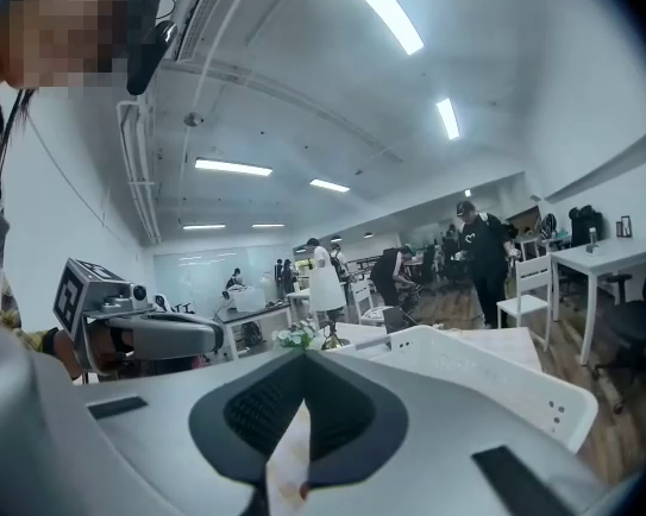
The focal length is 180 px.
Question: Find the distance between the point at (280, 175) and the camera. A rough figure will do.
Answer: about 13ft

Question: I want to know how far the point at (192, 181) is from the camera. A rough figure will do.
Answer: about 11ft

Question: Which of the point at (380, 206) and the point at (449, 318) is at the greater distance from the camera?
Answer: the point at (380, 206)

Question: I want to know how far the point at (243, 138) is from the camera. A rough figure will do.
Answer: about 8ft

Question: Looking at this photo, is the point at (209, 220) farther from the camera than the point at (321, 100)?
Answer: yes

